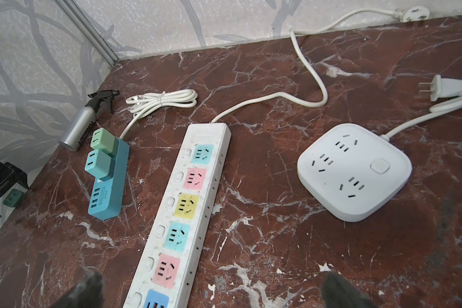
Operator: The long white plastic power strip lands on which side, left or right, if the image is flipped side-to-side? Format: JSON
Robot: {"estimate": "right"}
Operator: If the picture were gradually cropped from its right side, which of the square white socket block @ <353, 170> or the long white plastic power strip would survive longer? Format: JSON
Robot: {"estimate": "the long white plastic power strip"}
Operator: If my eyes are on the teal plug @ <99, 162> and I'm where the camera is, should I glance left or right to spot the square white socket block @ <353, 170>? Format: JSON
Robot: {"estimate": "right"}
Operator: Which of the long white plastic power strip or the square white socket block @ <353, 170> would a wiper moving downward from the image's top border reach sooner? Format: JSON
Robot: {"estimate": "the square white socket block"}
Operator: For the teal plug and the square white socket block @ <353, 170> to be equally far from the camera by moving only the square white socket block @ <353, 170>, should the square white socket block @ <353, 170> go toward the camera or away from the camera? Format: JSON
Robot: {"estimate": "away from the camera"}
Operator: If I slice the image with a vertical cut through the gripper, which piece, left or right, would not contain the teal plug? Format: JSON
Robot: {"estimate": "right"}
